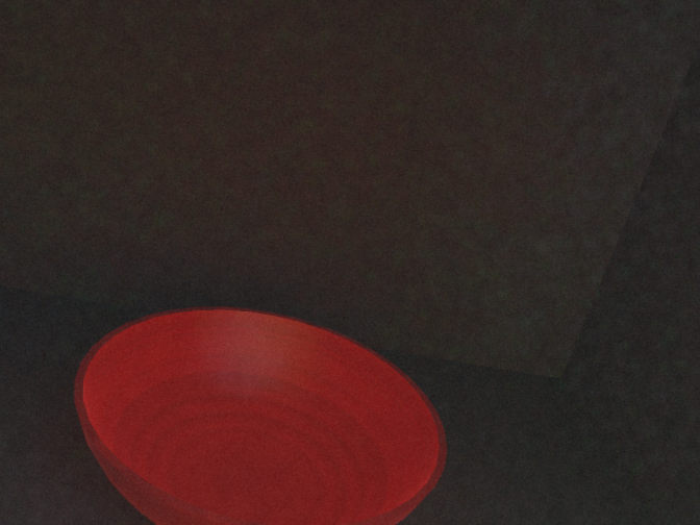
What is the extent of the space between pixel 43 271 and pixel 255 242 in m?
0.111

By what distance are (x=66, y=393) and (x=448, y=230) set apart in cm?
20.6

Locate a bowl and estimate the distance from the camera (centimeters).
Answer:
[255, 422], 33.2 centimeters

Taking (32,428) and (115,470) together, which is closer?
(115,470)

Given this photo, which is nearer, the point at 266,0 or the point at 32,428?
the point at 32,428

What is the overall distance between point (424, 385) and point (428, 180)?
0.107 meters

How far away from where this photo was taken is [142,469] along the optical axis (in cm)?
28.2

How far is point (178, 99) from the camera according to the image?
1.190 feet

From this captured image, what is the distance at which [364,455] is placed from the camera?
1.033 feet

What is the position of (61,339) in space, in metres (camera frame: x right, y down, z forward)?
(-0.138, 0.037, 0.361)

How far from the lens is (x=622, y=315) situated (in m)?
0.403

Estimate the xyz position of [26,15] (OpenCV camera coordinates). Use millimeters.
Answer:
(-146, -112, 340)

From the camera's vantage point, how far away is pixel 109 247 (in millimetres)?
389

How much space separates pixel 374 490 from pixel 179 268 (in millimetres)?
166

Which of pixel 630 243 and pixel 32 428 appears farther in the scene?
pixel 630 243

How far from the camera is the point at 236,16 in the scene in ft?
1.150

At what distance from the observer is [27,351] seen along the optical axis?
13.56 inches

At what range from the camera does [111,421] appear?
28.3 centimetres
